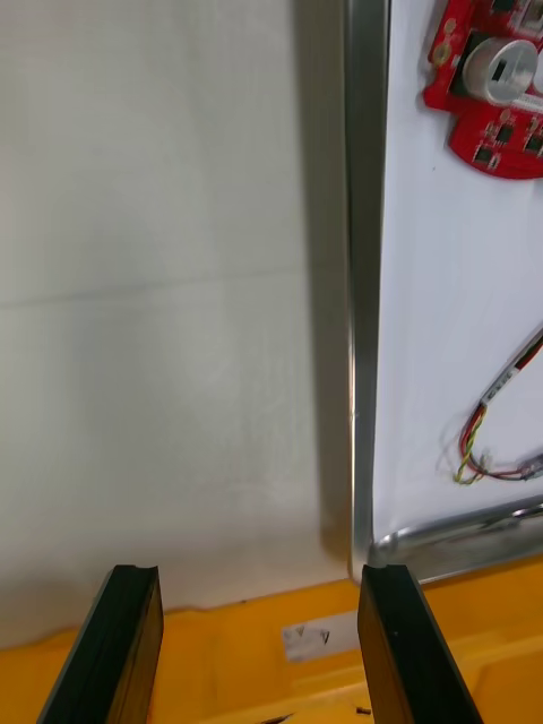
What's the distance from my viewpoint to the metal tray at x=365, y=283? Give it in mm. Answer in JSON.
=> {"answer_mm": 177}
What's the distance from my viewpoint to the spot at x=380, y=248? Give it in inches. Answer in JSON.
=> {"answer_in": 6.8}
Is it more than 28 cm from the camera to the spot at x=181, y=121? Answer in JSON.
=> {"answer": false}
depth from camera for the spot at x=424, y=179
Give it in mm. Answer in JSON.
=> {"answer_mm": 167}
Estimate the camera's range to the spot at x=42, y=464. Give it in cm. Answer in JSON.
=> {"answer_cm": 20.0}
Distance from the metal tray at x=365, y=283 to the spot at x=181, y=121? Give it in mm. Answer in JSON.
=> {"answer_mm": 88}
